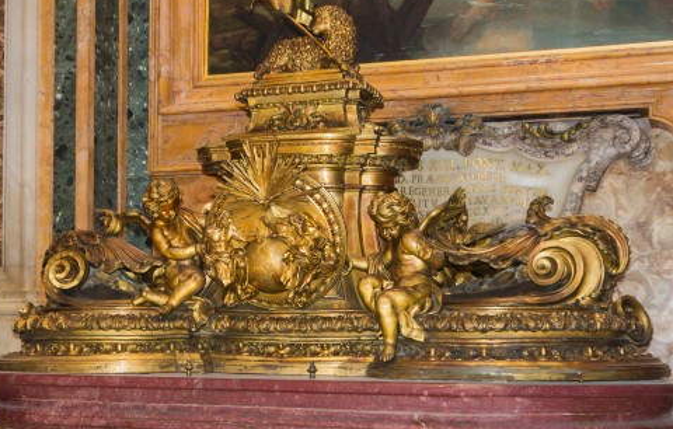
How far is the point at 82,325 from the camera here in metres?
4.97

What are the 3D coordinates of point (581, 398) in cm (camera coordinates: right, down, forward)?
(76, 57, 404)

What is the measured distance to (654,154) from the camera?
25.3 ft

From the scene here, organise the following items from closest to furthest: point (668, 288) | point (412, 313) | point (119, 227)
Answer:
point (412, 313)
point (119, 227)
point (668, 288)

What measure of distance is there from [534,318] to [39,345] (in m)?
1.97

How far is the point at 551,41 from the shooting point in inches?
307

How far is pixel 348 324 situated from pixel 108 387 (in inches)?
35.9

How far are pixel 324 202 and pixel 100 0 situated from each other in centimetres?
430

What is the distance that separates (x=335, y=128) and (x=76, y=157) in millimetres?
3986

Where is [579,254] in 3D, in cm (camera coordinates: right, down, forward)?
(84, 14, 452)

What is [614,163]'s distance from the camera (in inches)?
305

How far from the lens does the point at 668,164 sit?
302 inches

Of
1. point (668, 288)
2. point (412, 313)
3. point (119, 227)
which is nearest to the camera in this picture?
point (412, 313)

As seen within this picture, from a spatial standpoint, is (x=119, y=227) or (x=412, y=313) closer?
(x=412, y=313)

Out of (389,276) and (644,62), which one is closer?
(389,276)

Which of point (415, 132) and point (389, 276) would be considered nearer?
point (389, 276)

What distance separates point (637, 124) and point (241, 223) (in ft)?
11.4

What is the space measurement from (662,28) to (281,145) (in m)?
3.34

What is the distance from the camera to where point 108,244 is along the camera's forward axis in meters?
5.34

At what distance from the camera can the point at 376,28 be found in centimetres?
816

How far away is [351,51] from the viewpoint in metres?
5.46

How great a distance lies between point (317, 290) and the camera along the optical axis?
4.94m

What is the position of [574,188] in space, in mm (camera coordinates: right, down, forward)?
(1396, -152, 7691)
